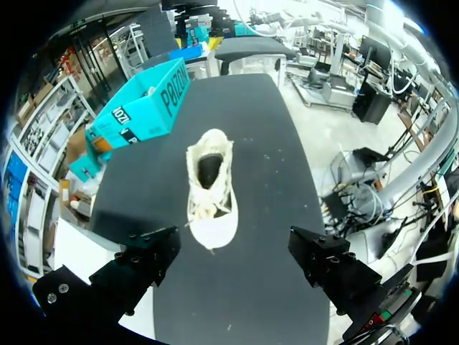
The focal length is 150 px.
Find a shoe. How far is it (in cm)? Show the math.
Location: (212, 215)
Edges: (190, 189), (232, 189)
Apparent size = 232 - 190 = 42 px
True size ~ 7.3 cm
Distance from the camera = focal length * true size / apparent size = 150 * 7.3 / 42 = 26.1 cm
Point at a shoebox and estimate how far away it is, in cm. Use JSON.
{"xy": [136, 115], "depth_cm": 36.3}
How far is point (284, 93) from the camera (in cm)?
176.7
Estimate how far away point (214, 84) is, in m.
0.602
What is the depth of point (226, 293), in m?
0.226
